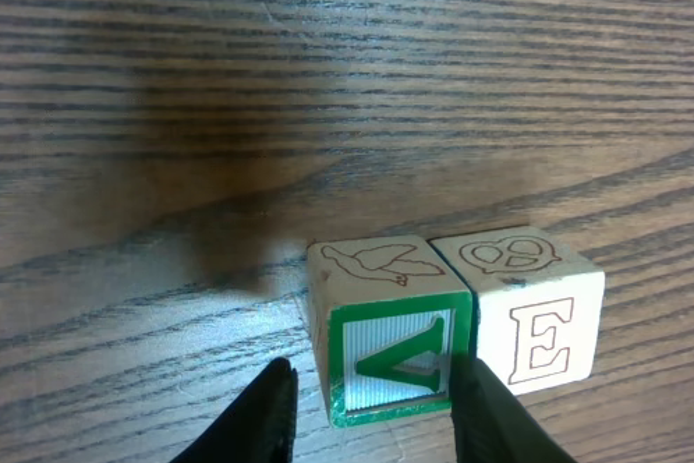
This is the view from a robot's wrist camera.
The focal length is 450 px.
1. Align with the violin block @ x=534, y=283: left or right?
Right.
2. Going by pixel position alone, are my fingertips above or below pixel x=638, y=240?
Below.
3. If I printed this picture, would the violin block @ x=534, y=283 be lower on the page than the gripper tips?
No.
